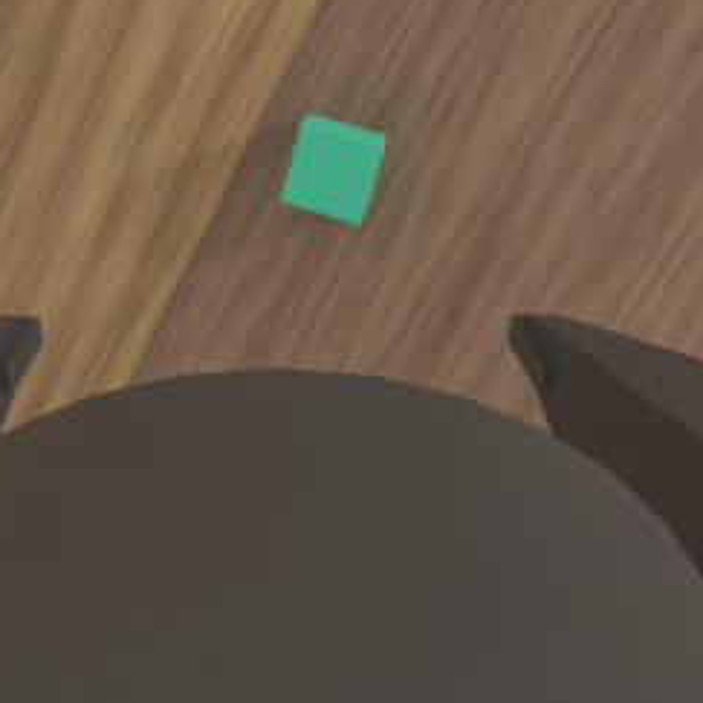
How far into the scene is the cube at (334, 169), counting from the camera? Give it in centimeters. 22.1
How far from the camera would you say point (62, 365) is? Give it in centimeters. 28.8
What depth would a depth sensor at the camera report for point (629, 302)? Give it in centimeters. 26.2
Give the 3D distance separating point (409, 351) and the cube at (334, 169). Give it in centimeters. 8.2
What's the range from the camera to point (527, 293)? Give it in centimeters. 26.3
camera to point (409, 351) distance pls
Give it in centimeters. 27.5
